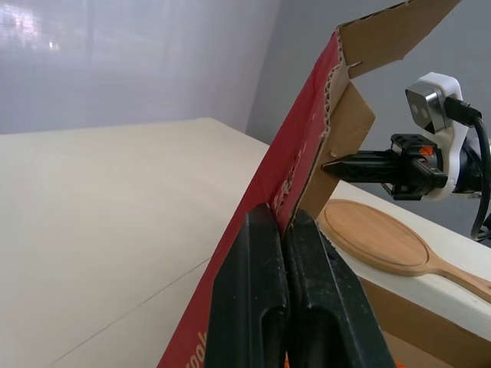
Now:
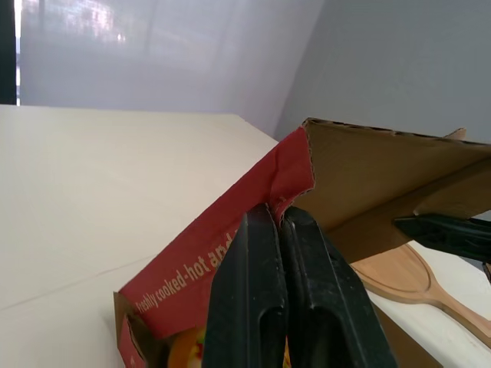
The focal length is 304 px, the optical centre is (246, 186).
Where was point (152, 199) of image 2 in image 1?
[163, 216]
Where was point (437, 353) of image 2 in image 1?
[450, 316]
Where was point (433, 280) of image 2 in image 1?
[430, 252]
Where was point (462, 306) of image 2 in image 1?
[458, 270]
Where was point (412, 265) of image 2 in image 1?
[409, 240]
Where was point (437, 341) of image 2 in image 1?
[447, 305]
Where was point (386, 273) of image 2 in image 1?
[390, 251]
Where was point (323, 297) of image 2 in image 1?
on the gripper
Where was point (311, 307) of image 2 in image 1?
on the gripper
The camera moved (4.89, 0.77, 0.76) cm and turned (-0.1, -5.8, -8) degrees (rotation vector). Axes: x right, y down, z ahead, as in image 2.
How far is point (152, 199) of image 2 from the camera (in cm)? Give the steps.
Same point in image 1: (163, 216)
Lens distortion: small
Without the rotation = (163, 216) rotated by (0.1, 5.8, 8) degrees = (192, 205)
Disparity in x = 192 - 152 = 40 px
Pixels from centre = 192 - 246 = -54 px
Depth = (focal length × move right - pixels from centre × move ahead) / disparity = (304 × 4.89 - (-54) × 0.76) / 40 = (1486.56 - (-41.04)) / 40 = 1527.6 / 40 = 38.2 cm
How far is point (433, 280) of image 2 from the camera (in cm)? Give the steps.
Same point in image 1: (430, 252)
Lens distortion: small
Without the rotation = (430, 252) rotated by (0.1, 5.8, 8) degrees = (463, 285)
Disparity in x = 463 - 433 = 30 px
Pixels from centre = 463 - 246 = 217 px
Depth = (focal length × move right - pixels from centre × move ahead) / disparity = (304 × 4.89 - 217 × 0.76) / 30 = (1486.56 - 164.92) / 30 = 1321.64 / 30 = 44.1 cm
